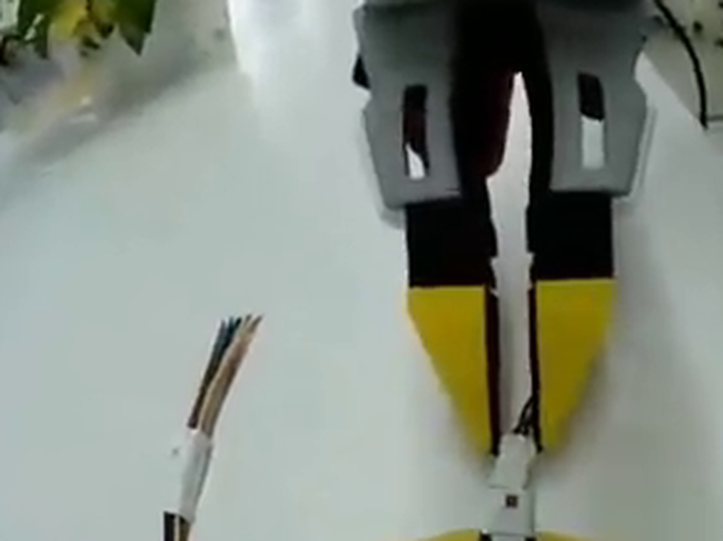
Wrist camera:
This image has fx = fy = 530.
(1) Please report the distance between the lens and the spot at column 351, row 348.
Solution: 204 mm
(2) Determine the additional camera distance of the spot at column 647, row 318 over the spot at column 483, row 3.
Solution: 38 mm
(3) Need depth of the spot at column 604, row 393 from the camera.
Solution: 156 mm
(4) For the spot at column 366, row 229 and the spot at column 562, row 328, which is farther from the camera?
Solution: The spot at column 366, row 229
(5) What distance separates the spot at column 604, row 393 from the spot at column 562, row 328?
Solution: 51 mm
(6) Find out if the spot at column 359, row 336 is farther than 110 mm from the camera
Answer yes or no.
Solution: Yes
(7) distance from the spot at column 351, row 348 to the spot at column 647, row 318?
Solution: 114 mm
